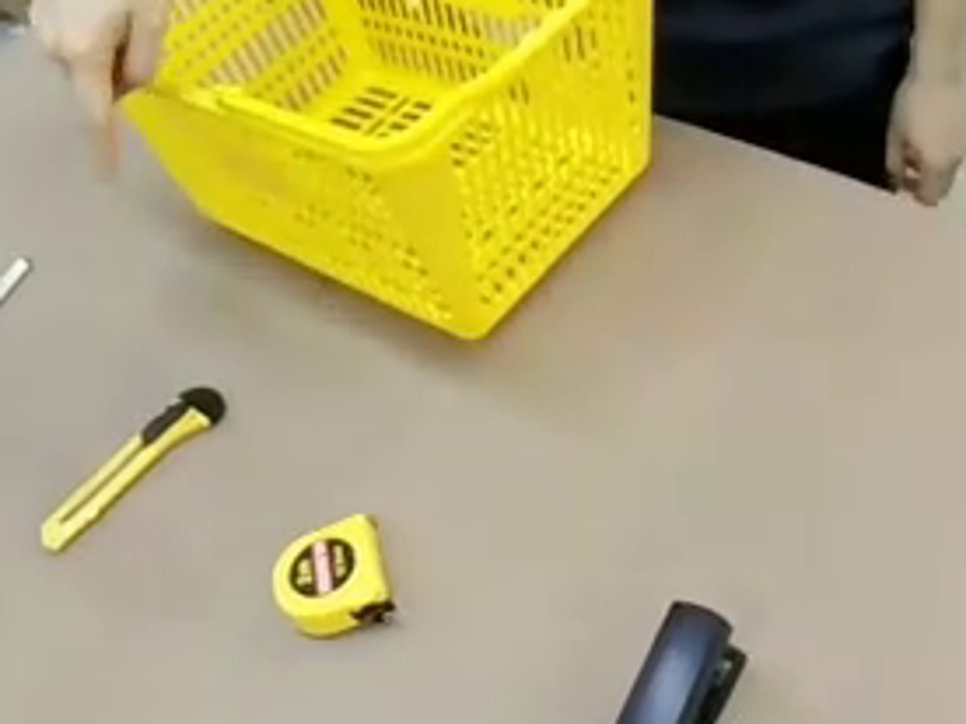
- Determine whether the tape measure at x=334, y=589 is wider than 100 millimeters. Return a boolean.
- False
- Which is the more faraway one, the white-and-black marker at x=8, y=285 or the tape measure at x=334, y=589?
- The white-and-black marker sits farther back.
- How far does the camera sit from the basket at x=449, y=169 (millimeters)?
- 641 millimeters.
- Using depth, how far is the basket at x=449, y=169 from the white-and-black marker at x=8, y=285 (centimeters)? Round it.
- 46 centimeters
